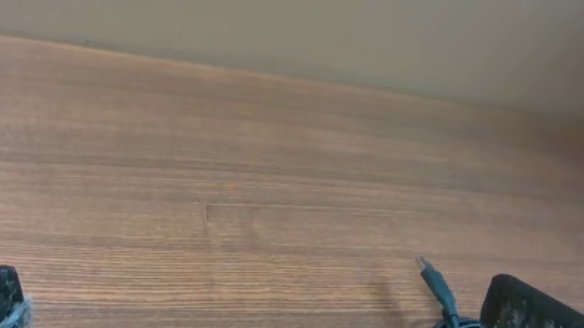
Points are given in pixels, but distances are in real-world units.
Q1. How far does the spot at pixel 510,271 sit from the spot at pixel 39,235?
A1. approximately 377 millimeters

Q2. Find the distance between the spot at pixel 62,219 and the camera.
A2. approximately 331 millimeters

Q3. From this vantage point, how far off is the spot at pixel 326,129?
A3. approximately 552 millimeters

